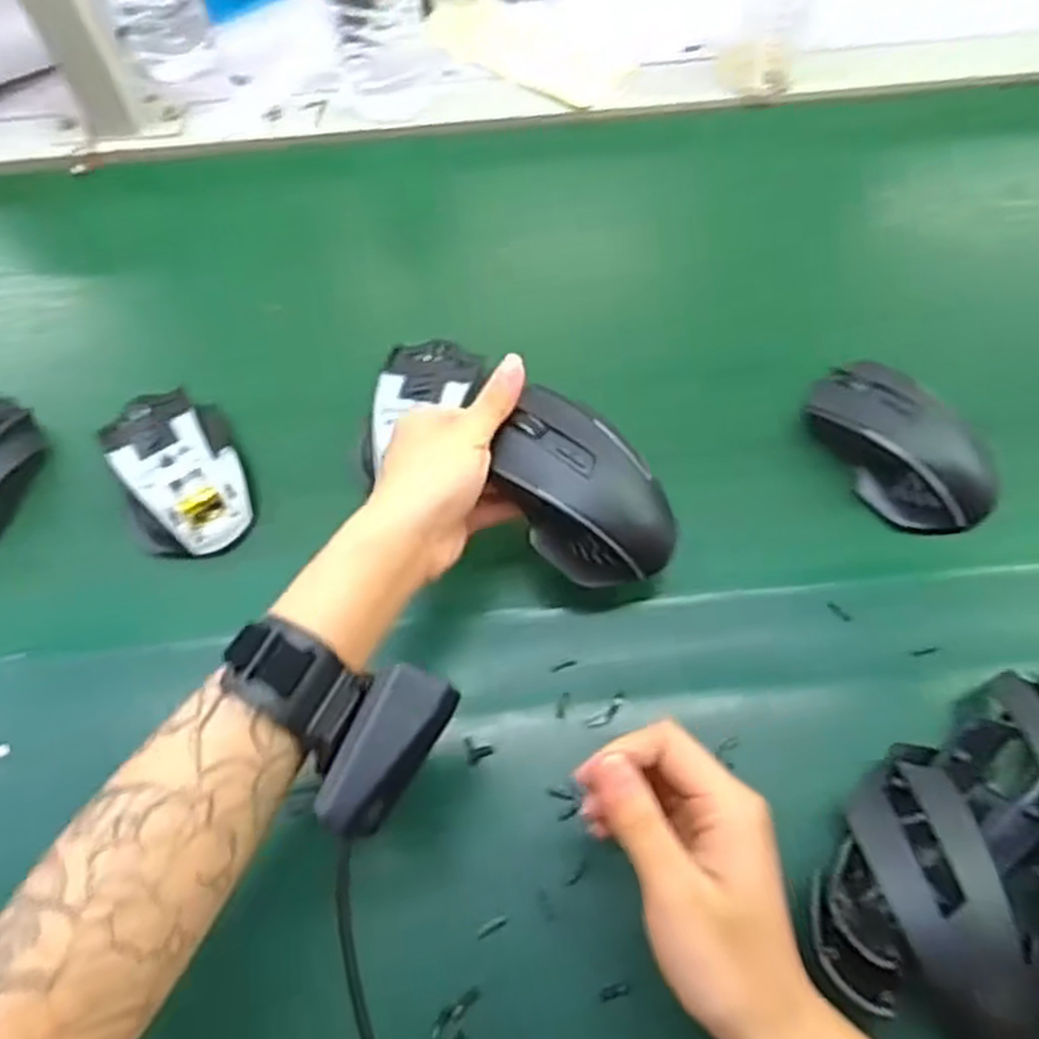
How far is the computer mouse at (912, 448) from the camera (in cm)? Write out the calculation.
Opposite edges: (837, 366), (967, 530)
Real size ≈ 12.2 cm
Size in the image = √((967 - 837)² + (530 - 366)²) = 209 px
Focal length ≈ 870 px
Distance from the camera = focal length · real size / size in the image = 870 · 12.2 / 209 = 50.8 cm
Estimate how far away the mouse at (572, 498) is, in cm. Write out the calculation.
Opposite edges: (506, 421), (658, 574)
Real size ≈ 11.1 cm
Size in the image = √((658 - 506)² + (574 - 421)²) = 216 px
Distance from the camera = focal length · real size / size in the image = 870 · 11.1 / 216 = 44.7 cm
